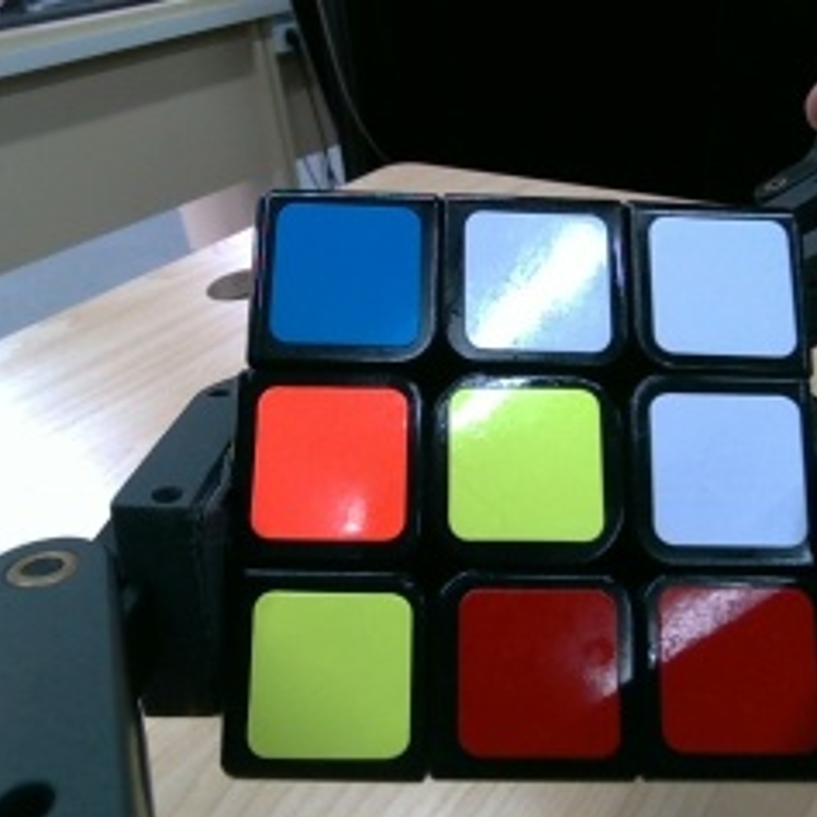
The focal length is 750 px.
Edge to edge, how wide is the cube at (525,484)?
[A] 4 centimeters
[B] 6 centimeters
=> B
